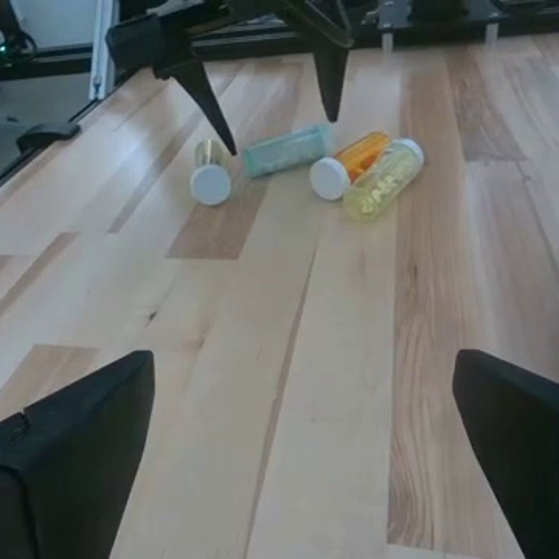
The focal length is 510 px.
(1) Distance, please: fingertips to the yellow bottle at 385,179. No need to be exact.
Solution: approx. 9 in
